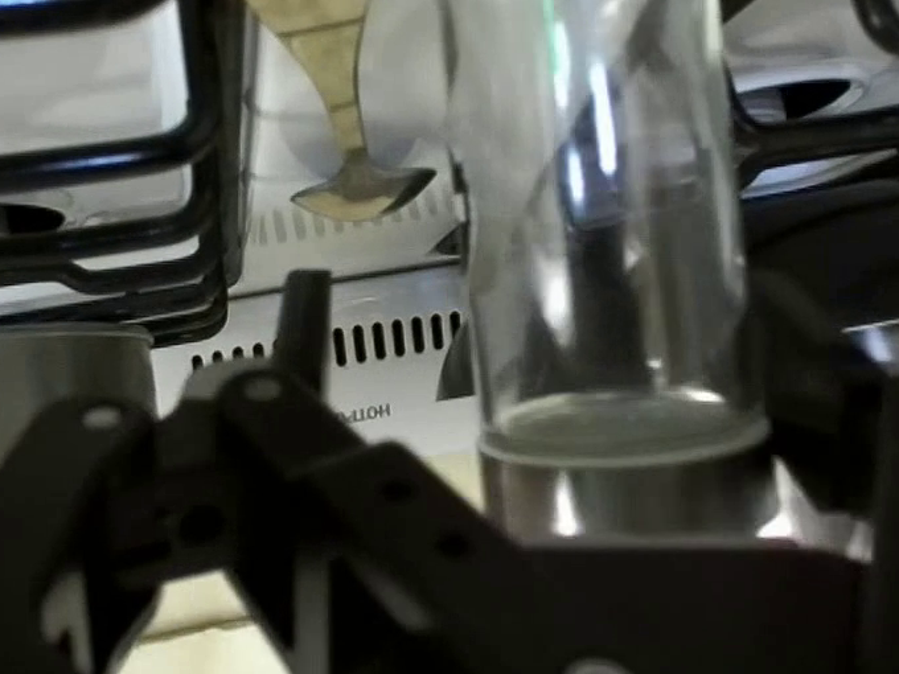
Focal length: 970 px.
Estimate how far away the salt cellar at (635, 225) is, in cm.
15.5
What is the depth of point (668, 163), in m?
0.15
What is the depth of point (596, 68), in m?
0.15
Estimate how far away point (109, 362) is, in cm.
30.0
